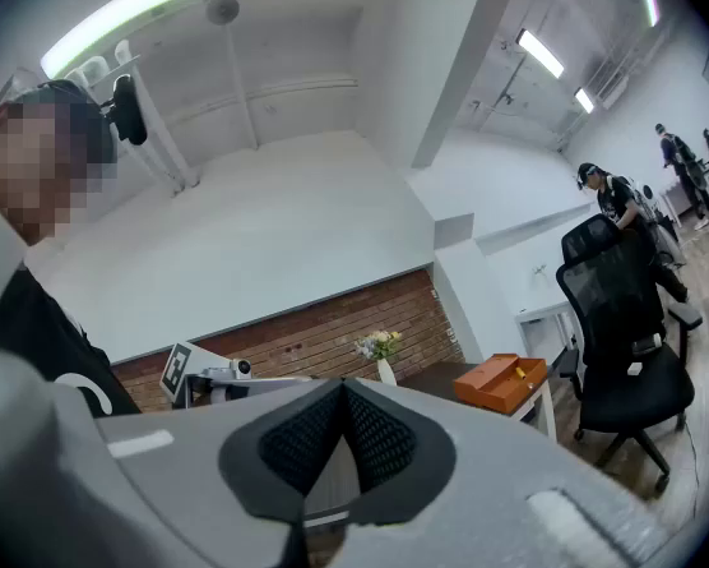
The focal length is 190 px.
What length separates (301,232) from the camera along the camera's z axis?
4.129 feet

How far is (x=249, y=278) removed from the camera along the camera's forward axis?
3.634ft

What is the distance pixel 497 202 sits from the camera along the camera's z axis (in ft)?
5.39

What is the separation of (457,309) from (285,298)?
1.12m

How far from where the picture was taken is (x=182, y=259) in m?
1.08

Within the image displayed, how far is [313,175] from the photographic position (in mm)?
1454

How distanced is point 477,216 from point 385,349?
141.1cm

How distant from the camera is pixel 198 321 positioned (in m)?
0.98

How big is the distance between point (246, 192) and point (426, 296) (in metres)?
1.61

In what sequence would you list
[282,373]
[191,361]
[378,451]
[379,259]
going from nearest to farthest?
[378,451] < [191,361] < [282,373] < [379,259]

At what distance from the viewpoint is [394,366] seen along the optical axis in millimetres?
1183

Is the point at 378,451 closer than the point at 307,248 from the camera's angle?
Yes

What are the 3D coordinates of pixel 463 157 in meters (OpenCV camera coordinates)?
(1.242, -1.423, 1.814)

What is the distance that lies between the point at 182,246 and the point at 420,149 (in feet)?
6.10

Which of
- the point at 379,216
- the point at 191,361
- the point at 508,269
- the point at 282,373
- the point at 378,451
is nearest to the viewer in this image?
the point at 378,451

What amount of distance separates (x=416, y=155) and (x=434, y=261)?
788 mm

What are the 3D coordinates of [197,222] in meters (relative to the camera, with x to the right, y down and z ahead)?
(-1.198, -0.477, 1.184)

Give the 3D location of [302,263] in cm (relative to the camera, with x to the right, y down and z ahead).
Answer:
(-32.5, -13.0, 118.8)

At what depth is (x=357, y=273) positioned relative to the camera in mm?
1216

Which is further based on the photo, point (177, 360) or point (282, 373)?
point (282, 373)

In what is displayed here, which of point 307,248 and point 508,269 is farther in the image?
point 508,269

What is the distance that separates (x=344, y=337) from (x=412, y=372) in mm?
506

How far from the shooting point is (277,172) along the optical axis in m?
1.43
